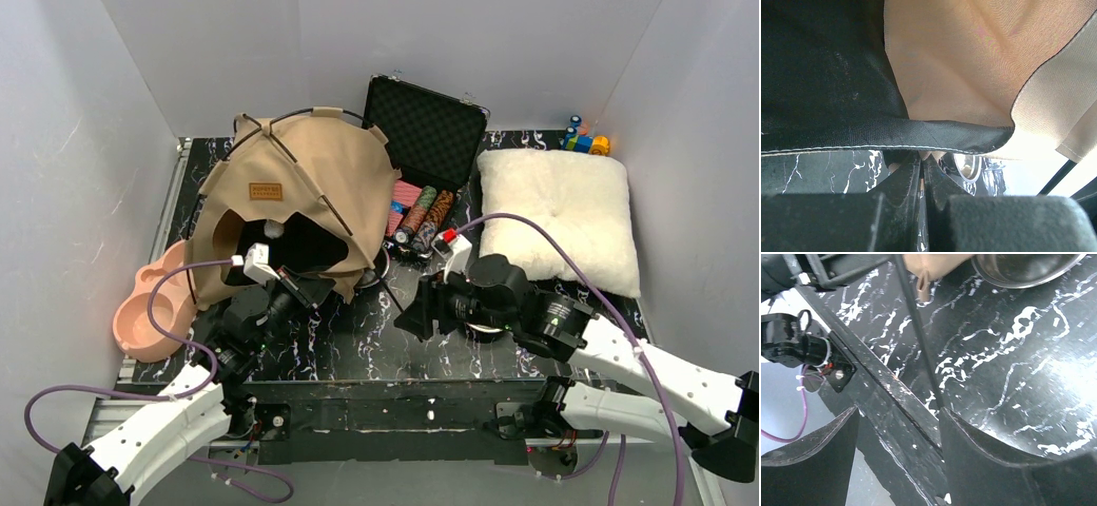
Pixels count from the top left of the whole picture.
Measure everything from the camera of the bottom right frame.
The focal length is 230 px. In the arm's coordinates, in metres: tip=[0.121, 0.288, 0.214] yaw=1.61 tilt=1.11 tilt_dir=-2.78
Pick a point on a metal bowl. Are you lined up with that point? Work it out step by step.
Metal bowl: at (1020, 266)
Where the gripper would land if lowered straight down: (978, 414)
Error right in the picture ~ 0.068 m
Error up in the picture ~ 0.197 m
Picture right, in the arm's axes = (cos(yaw), sin(yaw)) = (cos(1.61), sin(1.61)) = (-0.039, 0.999)
Picture up, in the arm's axes = (-sin(yaw), cos(yaw)) = (-0.999, -0.039)
Move = error right * picture right + error up * picture up = 0.068 * (-0.039, 0.999) + 0.197 * (-0.999, -0.039) = (-0.199, 0.060) m
Target = tip + move = (0.121, 0.288) + (-0.199, 0.060) = (-0.078, 0.348) m
Length of the move = sqrt((-0.199)**2 + 0.060**2) = 0.208 m
Lined up (within 0.02 m)? 0.208 >= 0.02, so no
